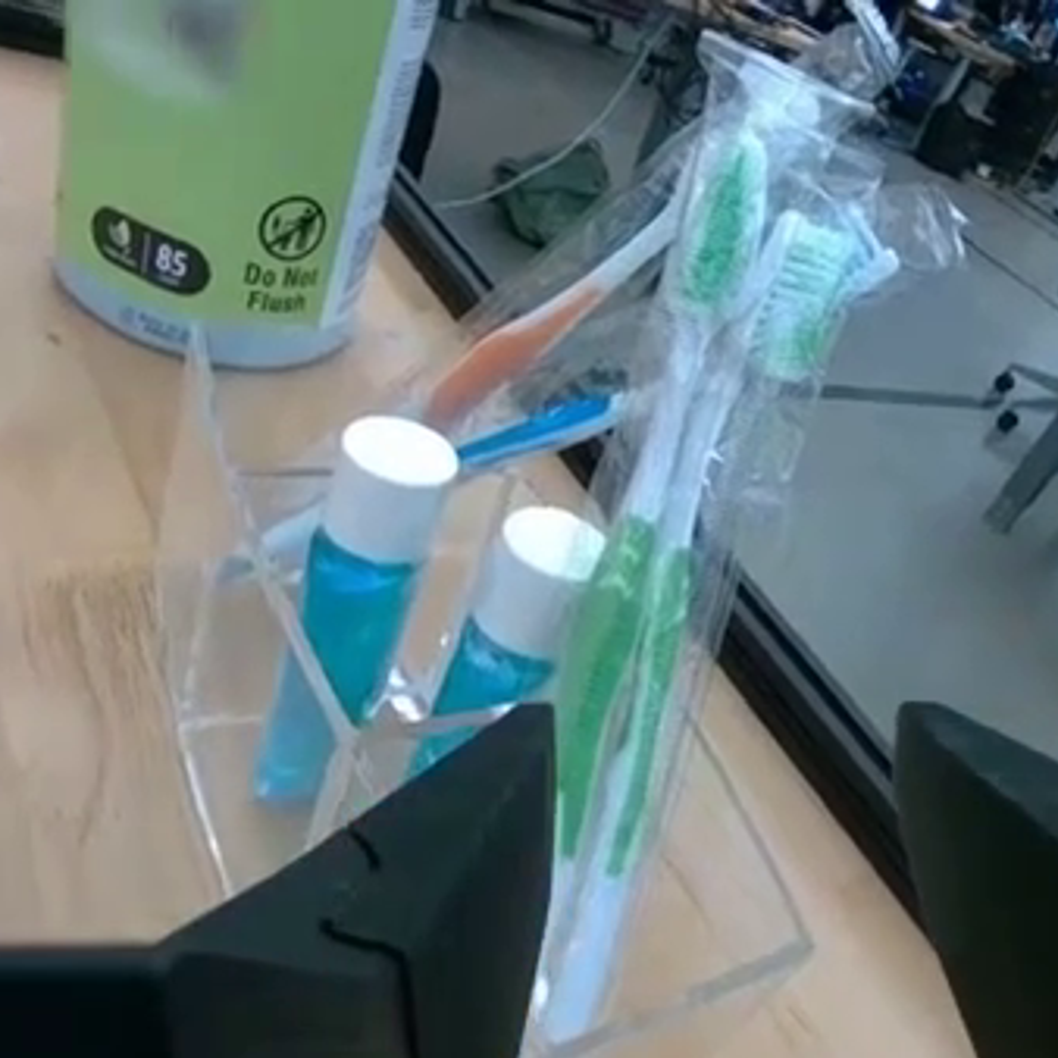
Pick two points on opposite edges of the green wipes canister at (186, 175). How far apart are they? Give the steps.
Real size ≈ 10.2 cm
Edges: (63, 169), (385, 185)
Size in pixels = √((385 - 63)² + (185 - 169)²) = 322 px
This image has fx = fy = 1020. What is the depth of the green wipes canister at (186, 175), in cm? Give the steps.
Depth = focal length · real size / size in pixels = 1020 · 10.2 / 322 = 32.3 cm
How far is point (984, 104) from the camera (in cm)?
515.5
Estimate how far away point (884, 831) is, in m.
0.297
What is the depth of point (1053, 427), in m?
2.615
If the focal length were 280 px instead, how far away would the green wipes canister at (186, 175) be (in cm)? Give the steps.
Depth = focal length · real size / size in pixels = 280 · 10.2 / 322 = 8.9 cm
